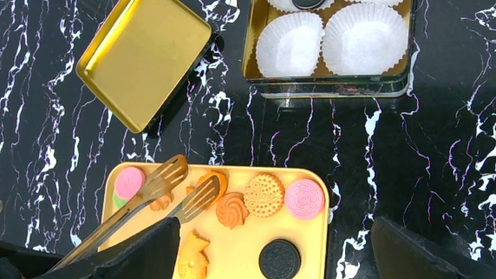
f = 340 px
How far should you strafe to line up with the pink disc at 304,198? 3.1 centimeters right
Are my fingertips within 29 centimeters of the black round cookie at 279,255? yes
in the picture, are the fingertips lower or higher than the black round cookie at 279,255 higher
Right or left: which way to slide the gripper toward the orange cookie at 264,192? left
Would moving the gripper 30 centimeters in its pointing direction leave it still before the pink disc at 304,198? no
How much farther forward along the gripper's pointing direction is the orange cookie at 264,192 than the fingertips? 15.5 centimeters
